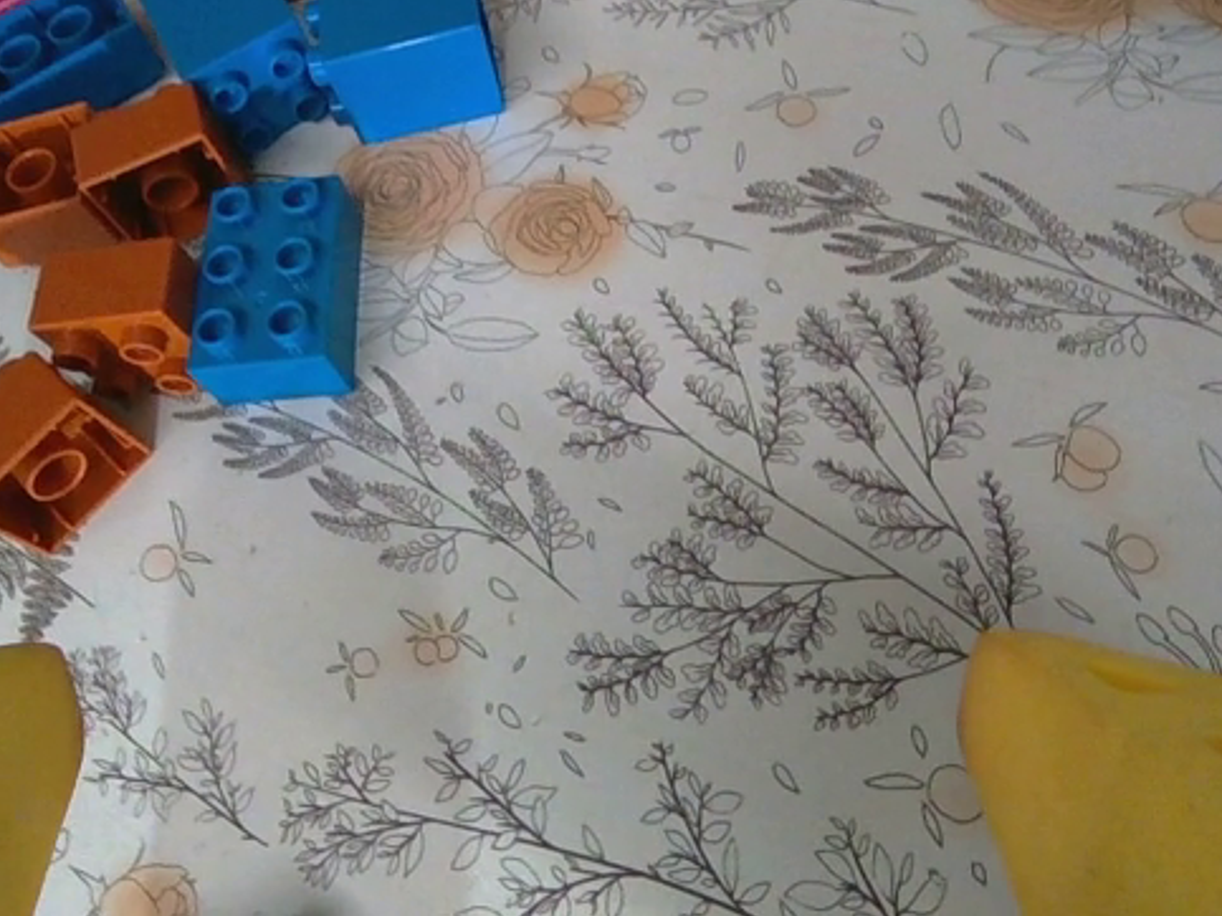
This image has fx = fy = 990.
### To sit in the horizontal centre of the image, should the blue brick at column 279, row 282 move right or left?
right

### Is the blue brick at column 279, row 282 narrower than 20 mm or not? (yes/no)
No

